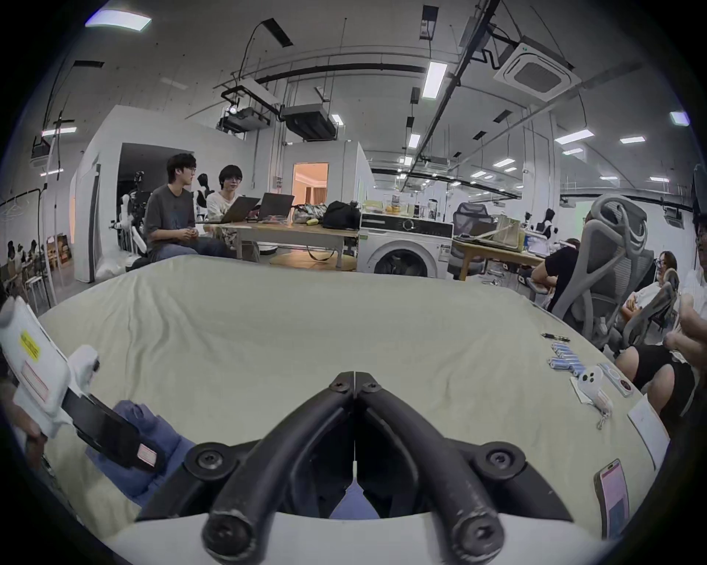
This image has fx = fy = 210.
The spot at pixel (x=457, y=289) appears at a camera distance of 0.84m.
Between the spot at pixel (x=221, y=314) and the spot at pixel (x=319, y=195), the object deeper in the scene is the spot at pixel (x=319, y=195).
Of the spot at pixel (x=300, y=120) and the spot at pixel (x=422, y=172), the one in front from the camera's view is the spot at pixel (x=300, y=120).
The estimated depth of the spot at pixel (x=374, y=128) from the camera is 6.32m.
